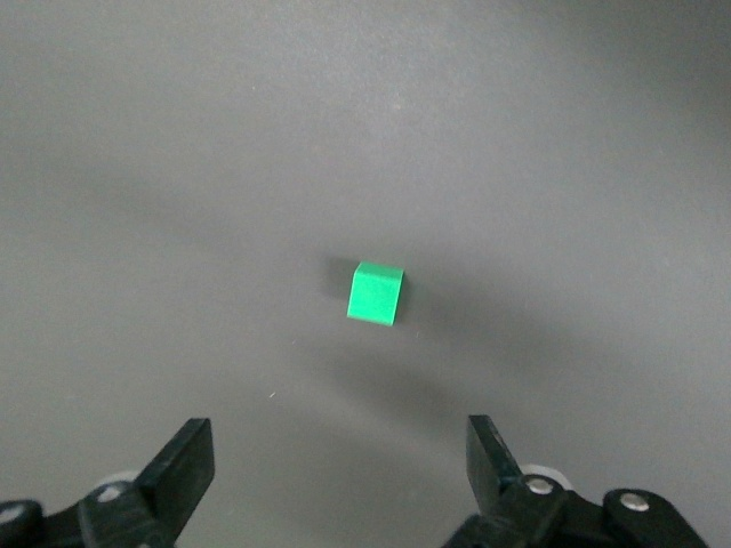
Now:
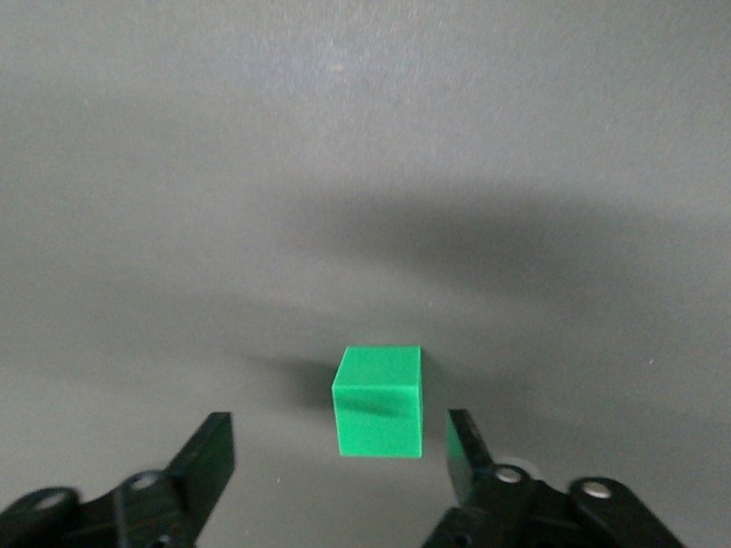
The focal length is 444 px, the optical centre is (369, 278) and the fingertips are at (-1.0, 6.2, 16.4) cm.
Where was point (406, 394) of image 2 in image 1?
[392, 285]
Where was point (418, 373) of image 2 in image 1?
[400, 280]
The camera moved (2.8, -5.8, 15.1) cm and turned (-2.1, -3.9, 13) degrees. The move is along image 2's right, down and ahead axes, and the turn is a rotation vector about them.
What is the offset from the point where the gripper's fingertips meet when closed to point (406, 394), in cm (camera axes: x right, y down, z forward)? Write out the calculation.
In image 1: (392, 285)
Lens distortion: small
With the camera's turn undone = (392, 285) rotated by (2.1, 3.9, -13) degrees = (421, 260)
Shift in y = 260 − 394 = -134 px
Pixels from centre = 260 − 278 = -18 px
Depth = (focal length × move down − pixels from centre × move ahead) / shift = (444 × (-5.8) − (-18) × 15.1) / (-134) = (-2575.2 − (-271.8)) / (-134) = -2303.4 / (-134) = 17.2 cm
Right of the camera = (x − centre x) × depth / focal length = (406 − 369) × 17.2 / 444 = 1.4 cm
Down from the camera = (y − centre y) × depth / focal length = (394 − 278) × 17.2 / 444 = 4.5 cm
From the fingertips = (right, down, depth) − fingertips = (1.4, 4.5, 17.2) − (-1.0, 6.2, 16.4) = (2.4, -1.7, 0.8) cm
Would the fingertips close on that exact spot? maybe
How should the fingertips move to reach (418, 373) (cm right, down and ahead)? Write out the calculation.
In image 1: (400, 280)
Lens distortion: small
With the camera's turn undone = (400, 280) rotated by (2.1, 3.9, -13) degrees = (428, 253)
Shift in y = 253 − 373 = -120 px
Pixels from centre = 253 − 278 = -25 px
Depth = (focal length × move down − pixels from centre × move ahead) / shift = (444 × (-5.8) − (-25) × 15.1) / (-120) = (-2575.2 − (-377.5)) / (-120) = -2197.7 / (-120) = 18.3 cm
Right of the camera = (x − centre x) × depth / focal length = (418 − 369) × 18.3 / 444 = 2.0 cm
Down from the camera = (y − centre y) × depth / focal length = (373 − 278) × 18.3 / 444 = 3.9 cm
From the fingertips = (right, down, depth) − fingertips = (2.0, 3.9, 18.3) − (-1.0, 6.2, 16.4) = (3.0, -2.3, 1.9) cm
Would the fingertips close on that exact spot? no
